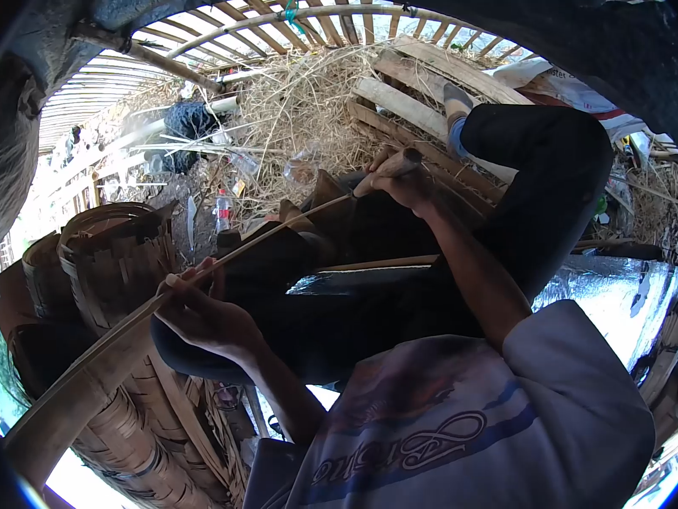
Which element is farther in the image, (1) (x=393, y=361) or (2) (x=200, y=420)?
(2) (x=200, y=420)

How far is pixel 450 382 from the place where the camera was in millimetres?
248

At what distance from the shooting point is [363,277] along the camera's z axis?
1.760ft

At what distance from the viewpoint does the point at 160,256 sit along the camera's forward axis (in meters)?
0.514

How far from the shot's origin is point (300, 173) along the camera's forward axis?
95.6 cm

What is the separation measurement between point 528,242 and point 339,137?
30.38 inches

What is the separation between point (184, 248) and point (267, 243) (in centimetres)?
104.7

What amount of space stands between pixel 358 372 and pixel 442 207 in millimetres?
261

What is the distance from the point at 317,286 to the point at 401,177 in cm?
29.0

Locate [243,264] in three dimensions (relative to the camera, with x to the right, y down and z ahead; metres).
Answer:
(-0.176, 0.019, 0.458)

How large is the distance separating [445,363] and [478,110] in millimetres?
529

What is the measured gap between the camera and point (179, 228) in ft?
4.114

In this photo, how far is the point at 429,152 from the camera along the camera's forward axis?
68.9cm

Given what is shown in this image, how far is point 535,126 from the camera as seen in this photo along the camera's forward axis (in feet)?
0.896

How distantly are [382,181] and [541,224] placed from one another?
0.804 ft

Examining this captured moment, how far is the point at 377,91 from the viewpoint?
652 mm

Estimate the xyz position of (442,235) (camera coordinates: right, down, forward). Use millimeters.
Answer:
(153, -27, 362)

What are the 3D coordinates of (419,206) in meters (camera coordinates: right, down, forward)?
(0.121, -0.073, 0.377)

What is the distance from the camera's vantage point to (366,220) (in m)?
0.715

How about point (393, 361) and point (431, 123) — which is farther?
point (431, 123)
